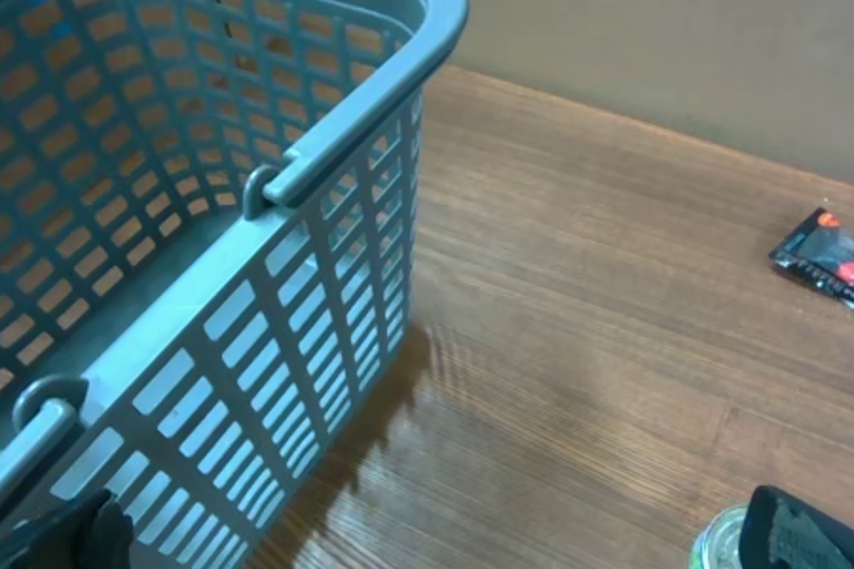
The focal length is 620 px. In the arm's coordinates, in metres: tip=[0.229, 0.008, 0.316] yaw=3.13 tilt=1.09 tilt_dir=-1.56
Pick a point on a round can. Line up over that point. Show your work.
Round can: pixel (714, 568)
Where the gripper would land: below the picture
Gap right in the picture: about 0.154 m
Gap up in the picture: about 0.061 m
Picture right, in the arm's axes = (cos(yaw), sin(yaw)) = (cos(3.13), sin(3.13)) = (-1.000, 0.012)
Picture up, in the arm's axes = (-sin(yaw), cos(yaw)) = (-0.012, -1.000)
Move = gap right * picture right + gap up * picture up = 0.154 * (-1.000, 0.012) + 0.061 * (-0.012, -1.000) = (-0.155, -0.059) m
Goal = tip + move = (0.229, 0.008) + (-0.155, -0.059) = (0.074, -0.051) m
Length of the move = sqrt((-0.155)^2 + (-0.059)^2) = 0.166 m
Lined up to begin with (within 0.02 m)? 0.166 >= 0.02, so no
